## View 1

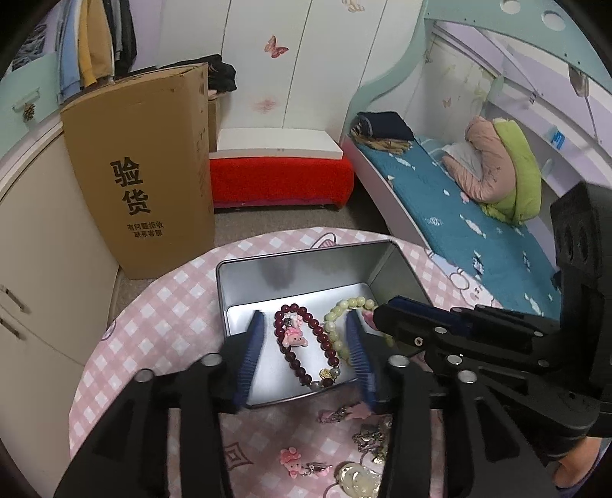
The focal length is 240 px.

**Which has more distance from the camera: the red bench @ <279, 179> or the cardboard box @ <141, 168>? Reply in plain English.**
The red bench is further away.

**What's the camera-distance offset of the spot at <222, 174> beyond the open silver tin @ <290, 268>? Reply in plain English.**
Something like 845 mm.

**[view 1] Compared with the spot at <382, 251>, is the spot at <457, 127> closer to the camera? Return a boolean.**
False

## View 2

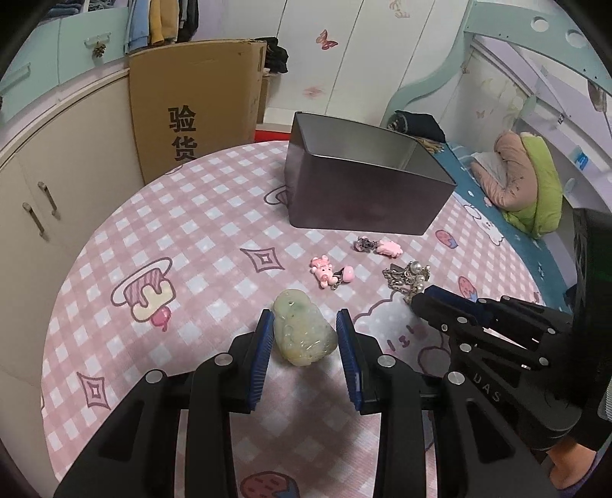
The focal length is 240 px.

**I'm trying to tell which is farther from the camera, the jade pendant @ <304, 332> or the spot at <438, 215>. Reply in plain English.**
The spot at <438, 215> is deeper.

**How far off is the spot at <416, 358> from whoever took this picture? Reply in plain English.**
It's 144 mm away.

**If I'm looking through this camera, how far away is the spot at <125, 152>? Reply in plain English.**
Estimated at 616 mm.

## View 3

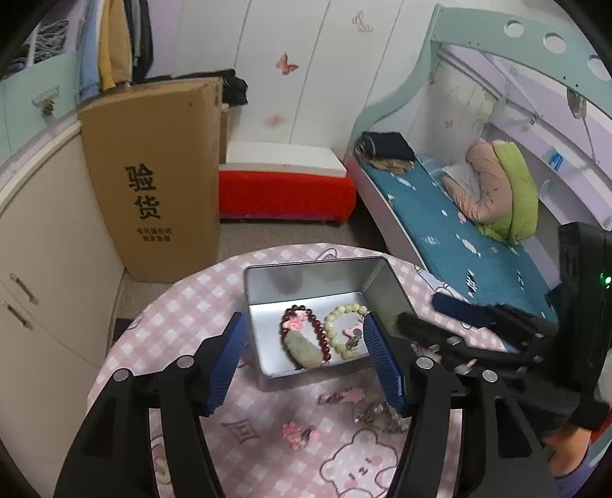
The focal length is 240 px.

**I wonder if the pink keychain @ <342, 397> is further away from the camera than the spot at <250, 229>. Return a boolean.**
False

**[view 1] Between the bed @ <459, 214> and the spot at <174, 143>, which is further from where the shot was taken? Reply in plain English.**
The bed @ <459, 214> is deeper.

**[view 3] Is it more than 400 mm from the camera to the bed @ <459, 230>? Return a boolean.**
True

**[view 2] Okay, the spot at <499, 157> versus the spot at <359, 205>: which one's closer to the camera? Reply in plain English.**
The spot at <359, 205>.

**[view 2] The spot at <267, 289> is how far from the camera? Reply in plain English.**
It's 156 mm away.

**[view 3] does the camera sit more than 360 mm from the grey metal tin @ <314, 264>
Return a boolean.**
False

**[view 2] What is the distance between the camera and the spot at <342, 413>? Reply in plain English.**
The depth is 115 mm.

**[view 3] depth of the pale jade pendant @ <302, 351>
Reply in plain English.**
Close to 205 mm.

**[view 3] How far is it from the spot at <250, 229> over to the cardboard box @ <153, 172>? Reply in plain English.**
My estimate is 754 mm.

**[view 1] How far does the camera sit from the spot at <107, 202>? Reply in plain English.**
The depth is 579 mm.

